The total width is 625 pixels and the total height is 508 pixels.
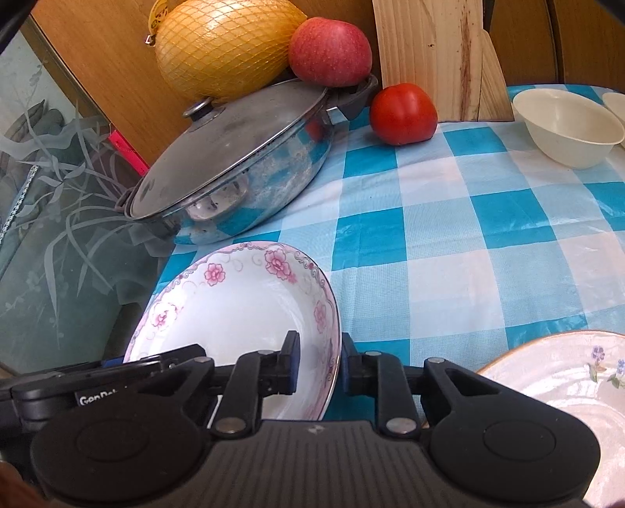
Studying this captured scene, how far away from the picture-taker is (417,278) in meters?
0.18

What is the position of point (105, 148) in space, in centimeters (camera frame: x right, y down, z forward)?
(-53.4, -31.4, 54.8)

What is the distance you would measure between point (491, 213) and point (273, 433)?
0.20m

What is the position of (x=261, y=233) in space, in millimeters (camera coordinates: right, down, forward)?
(-52, -38, 278)

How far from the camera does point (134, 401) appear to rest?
57 mm

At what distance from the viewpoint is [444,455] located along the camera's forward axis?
0.04 metres

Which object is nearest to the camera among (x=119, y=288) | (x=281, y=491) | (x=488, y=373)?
(x=281, y=491)

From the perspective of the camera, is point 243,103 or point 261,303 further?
point 243,103

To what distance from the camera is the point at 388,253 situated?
0.20 meters

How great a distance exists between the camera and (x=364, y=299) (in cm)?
18.7

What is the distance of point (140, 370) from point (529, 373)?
195 millimetres

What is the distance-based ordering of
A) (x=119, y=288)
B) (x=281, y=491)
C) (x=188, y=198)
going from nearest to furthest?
(x=281, y=491), (x=188, y=198), (x=119, y=288)

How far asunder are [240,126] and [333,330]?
0.20m

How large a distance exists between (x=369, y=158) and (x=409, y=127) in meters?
0.06

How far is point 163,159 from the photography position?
281 mm

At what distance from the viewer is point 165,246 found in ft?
2.40

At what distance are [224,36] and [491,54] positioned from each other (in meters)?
0.26

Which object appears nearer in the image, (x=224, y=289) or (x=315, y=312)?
(x=315, y=312)

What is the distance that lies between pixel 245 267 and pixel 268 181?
0.08 m

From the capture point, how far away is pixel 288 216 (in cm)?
27.6

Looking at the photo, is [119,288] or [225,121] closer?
[225,121]

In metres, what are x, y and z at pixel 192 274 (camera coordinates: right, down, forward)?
(-0.093, 0.001, 0.207)

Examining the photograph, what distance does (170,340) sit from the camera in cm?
19.6
